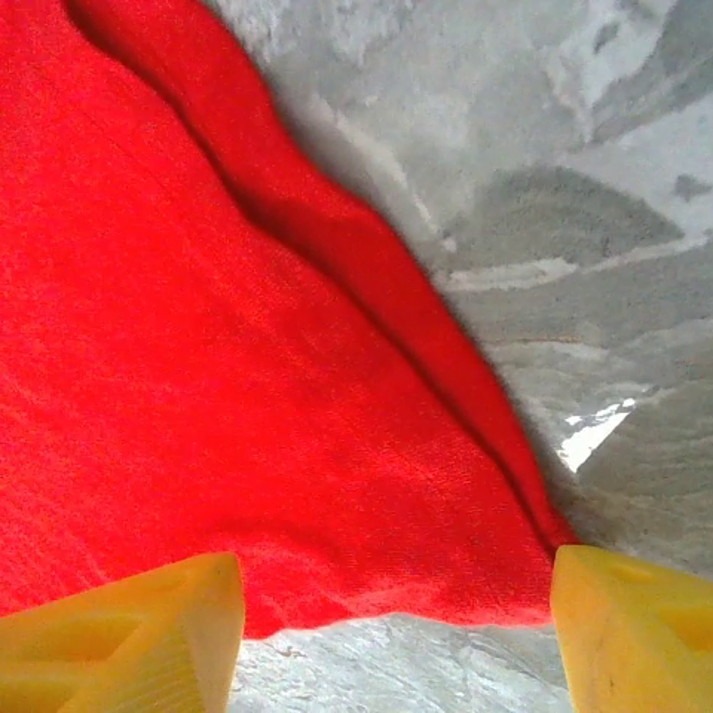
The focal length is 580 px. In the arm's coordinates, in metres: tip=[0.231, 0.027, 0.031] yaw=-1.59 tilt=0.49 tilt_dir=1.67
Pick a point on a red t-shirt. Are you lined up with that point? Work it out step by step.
Red t-shirt: pixel (135, 327)
Spot straight below the gripper: (443, 503)
Gap right in the picture ≈ -0.072 m
Gap up in the picture ≈ 0.023 m
Picture right, in the arm's axes = (cos(yaw), sin(yaw)) = (cos(-1.59), sin(-1.59)) = (-0.019, -1.000)
Picture up, in the arm's axes = (-sin(yaw), cos(yaw)) = (1.000, -0.019)
Move = gap right · picture right + gap up · picture up = -0.072 · (-0.019, -1.000) + 0.023 · (1.000, -0.019) = (0.024, 0.072) m
New position = tip + move = (0.231, 0.027) + (0.024, 0.072) = (0.255, 0.099) m
Length of the move = √(0.024² + 0.072²) = 0.076 m
Lined up (within 0.02 m)? 0.076 ≥ 0.02, so no
